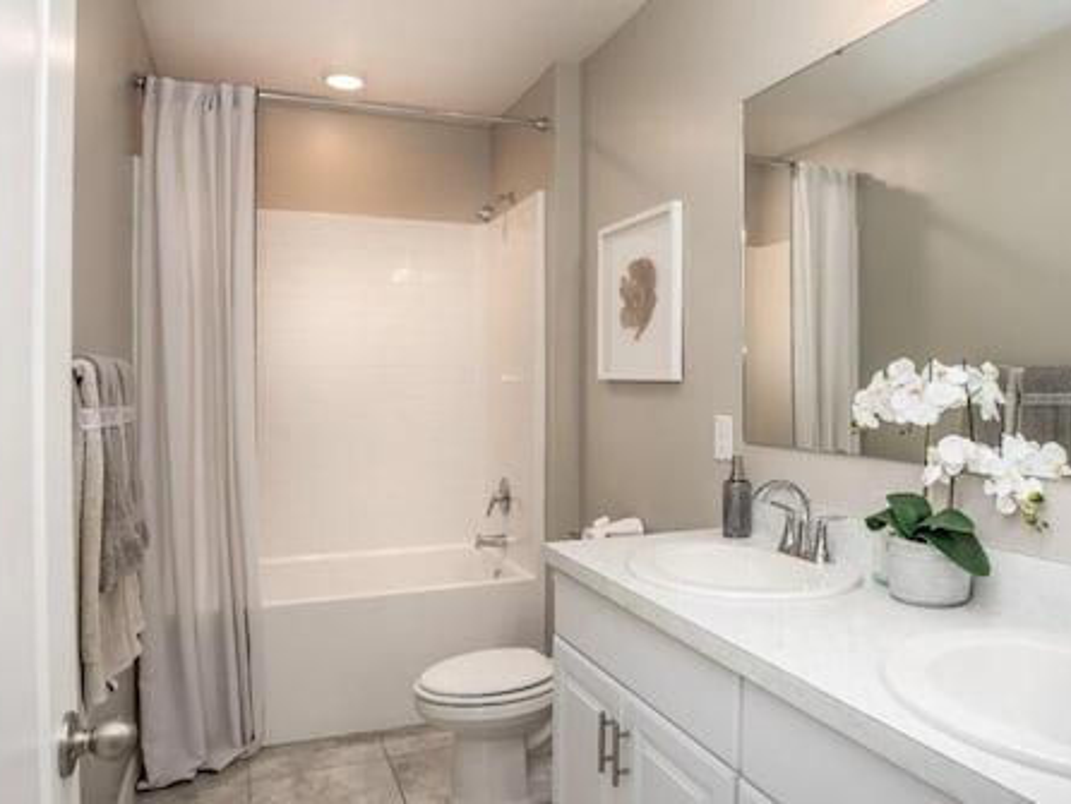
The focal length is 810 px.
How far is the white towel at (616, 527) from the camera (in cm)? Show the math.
Edges: (581, 532), (644, 527)
True size ≈ 19.7 cm
Apparent size = √((644 − 581)² + (532 − 527)²) = 63 px
Distance = focal length × true size ÷ apparent size = 810 × 19.7 ÷ 63 = 253.3 cm
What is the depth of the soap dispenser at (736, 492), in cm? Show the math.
Edges: (736, 455), (736, 539)
True size ≈ 20.9 cm
Apparent size = 539 − 455 = 84 px
Distance = focal length × true size ÷ apparent size = 810 × 20.9 ÷ 84 = 201.5 cm
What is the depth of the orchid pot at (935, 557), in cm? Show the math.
Edges: (882, 558), (990, 558)
True size ≈ 18.6 cm
Apparent size = 990 − 882 = 108 px
Distance = focal length × true size ÷ apparent size = 810 × 18.6 ÷ 108 = 139.5 cm
